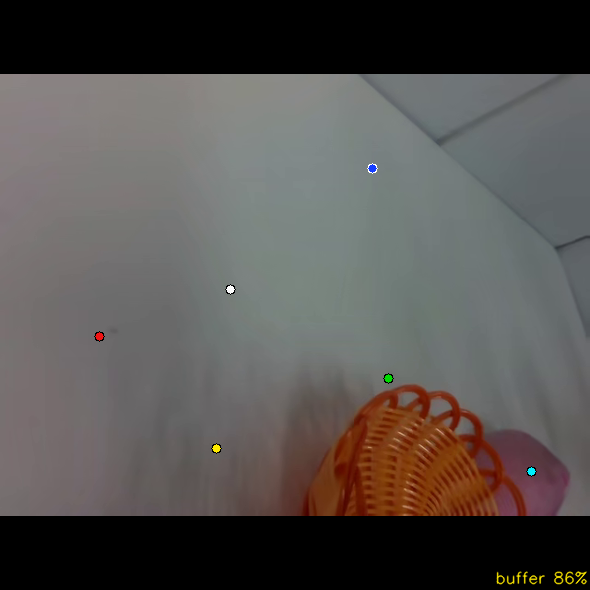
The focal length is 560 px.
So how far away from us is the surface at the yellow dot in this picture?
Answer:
7.9 in.
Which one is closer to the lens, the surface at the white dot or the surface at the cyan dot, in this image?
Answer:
The surface at the white dot.
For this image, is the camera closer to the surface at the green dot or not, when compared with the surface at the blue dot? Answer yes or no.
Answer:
Yes.
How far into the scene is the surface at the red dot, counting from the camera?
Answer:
7.1 in.
